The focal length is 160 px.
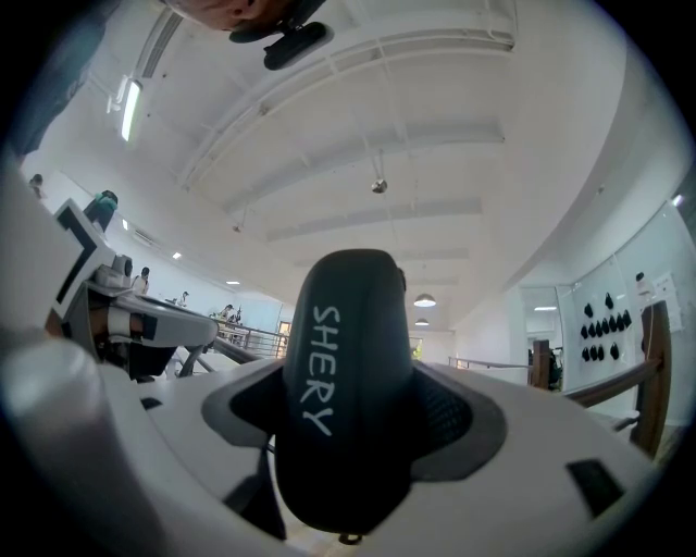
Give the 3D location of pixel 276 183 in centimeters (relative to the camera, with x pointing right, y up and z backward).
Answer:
(-144.1, 188.0, -273.6)

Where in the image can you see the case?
[346, 381]

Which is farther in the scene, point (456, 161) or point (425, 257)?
point (425, 257)

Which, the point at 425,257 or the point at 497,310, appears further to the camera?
the point at 425,257

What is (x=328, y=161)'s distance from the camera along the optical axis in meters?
2.301

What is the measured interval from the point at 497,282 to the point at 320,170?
3.674m

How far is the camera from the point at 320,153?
2224 mm

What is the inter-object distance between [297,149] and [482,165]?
2951 millimetres

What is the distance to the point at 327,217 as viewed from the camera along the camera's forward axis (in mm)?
3744

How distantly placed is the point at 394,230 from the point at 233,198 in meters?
3.860

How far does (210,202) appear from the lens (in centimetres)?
305.5

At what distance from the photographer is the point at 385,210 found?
10.840ft

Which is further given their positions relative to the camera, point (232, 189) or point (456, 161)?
point (232, 189)

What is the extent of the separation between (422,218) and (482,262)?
167.6cm

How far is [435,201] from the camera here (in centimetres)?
282.0

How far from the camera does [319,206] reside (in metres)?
3.435

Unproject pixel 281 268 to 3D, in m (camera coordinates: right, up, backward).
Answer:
(-2.404, 0.419, -5.340)

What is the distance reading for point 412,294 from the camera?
626.6cm
